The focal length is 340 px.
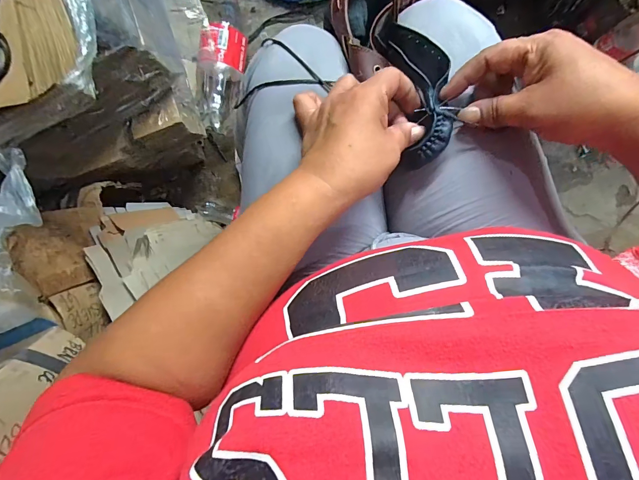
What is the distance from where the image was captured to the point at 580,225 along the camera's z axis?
695 millimetres

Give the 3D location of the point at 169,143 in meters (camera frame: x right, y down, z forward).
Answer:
(-0.268, -0.174, 0.620)

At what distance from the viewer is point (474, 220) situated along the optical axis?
298 mm

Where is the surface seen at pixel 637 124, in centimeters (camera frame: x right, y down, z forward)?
(19.6, -7.1, 20.9)

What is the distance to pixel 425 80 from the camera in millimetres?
282

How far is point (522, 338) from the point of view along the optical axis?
136 mm

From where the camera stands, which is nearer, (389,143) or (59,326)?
(389,143)

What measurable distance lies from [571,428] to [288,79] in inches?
12.15

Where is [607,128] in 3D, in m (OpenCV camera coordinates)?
(0.186, -0.072, 0.220)

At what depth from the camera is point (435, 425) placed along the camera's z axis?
12.7 cm

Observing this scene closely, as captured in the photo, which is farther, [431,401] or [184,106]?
[184,106]

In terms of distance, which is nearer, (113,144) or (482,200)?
(482,200)

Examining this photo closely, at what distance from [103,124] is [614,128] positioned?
612mm

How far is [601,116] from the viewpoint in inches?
8.58

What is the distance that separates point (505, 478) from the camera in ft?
0.386

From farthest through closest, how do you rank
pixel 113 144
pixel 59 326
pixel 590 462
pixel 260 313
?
1. pixel 113 144
2. pixel 59 326
3. pixel 260 313
4. pixel 590 462

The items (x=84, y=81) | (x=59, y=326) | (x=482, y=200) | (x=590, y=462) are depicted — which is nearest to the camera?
(x=590, y=462)

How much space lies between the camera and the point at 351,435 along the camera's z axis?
0.123 m

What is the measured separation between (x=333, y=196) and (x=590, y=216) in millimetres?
686

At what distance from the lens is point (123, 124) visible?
1.782 ft

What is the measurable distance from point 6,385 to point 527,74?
52.8 centimetres

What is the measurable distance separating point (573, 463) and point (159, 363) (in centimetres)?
20.2

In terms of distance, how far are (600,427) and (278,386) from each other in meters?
0.115
